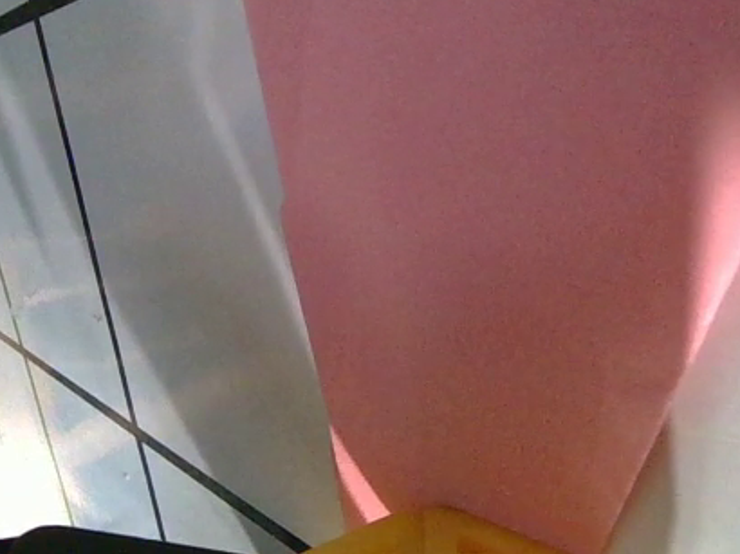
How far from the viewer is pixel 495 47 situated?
0.063 meters

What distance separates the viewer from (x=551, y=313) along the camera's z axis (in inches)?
2.64

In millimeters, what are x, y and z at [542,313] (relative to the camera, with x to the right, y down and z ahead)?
(17, 3, 68)

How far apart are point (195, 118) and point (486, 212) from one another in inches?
2.40

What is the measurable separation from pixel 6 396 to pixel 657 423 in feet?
0.998

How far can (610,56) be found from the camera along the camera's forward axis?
0.055 m

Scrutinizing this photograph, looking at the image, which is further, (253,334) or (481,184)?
(253,334)

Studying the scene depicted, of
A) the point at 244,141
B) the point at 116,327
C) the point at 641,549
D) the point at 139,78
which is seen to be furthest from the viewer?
the point at 116,327

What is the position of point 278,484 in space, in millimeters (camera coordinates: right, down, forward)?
(-16, 37, 127)

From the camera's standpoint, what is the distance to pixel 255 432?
128 mm

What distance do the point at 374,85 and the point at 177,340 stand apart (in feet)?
0.278

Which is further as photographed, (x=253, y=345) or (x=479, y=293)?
(x=253, y=345)

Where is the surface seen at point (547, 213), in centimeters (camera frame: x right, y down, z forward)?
(1.6, -0.6, 6.4)

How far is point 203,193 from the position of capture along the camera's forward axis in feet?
0.389

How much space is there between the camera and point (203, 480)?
15.6cm

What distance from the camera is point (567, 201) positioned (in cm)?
6.2

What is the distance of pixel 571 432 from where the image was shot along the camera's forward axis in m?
0.070

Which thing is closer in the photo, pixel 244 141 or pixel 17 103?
pixel 244 141

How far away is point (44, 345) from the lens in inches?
9.11

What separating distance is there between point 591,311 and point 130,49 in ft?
0.313

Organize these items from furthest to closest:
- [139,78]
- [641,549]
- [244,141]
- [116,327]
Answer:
[116,327], [139,78], [244,141], [641,549]

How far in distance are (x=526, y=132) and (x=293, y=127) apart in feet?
0.118
